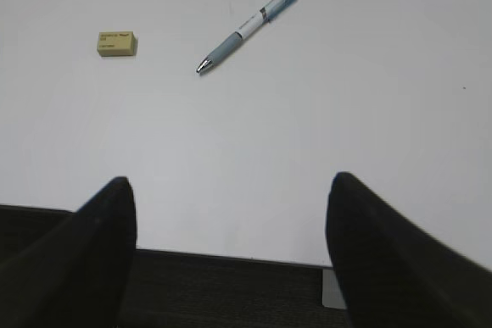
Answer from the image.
Would the centre of the photo get closer to the eraser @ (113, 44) if the eraser were nudged slightly leftward? no
A person stands in front of the camera, facing it. Which of their hands, right or left, is farther from the eraser? left
